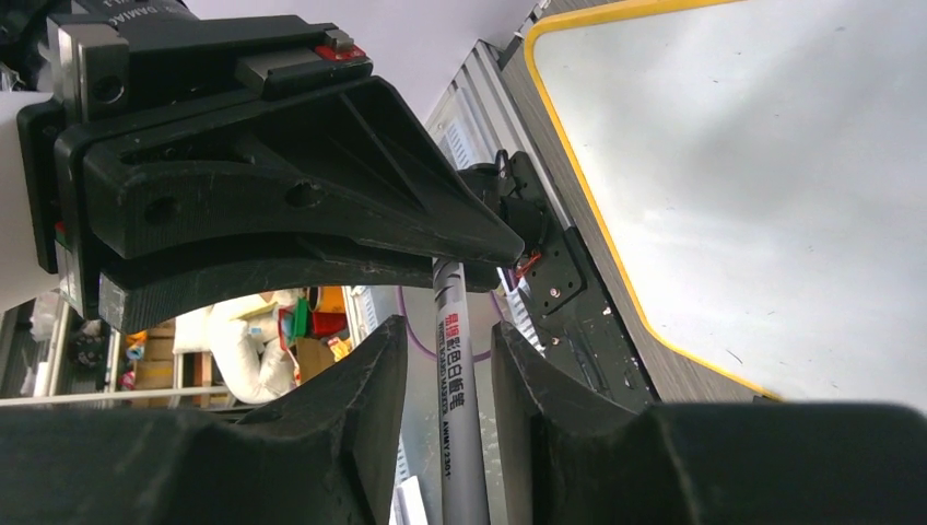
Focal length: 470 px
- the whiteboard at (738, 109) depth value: 18 centimeters
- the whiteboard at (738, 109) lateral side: Right
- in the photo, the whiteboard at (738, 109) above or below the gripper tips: Above
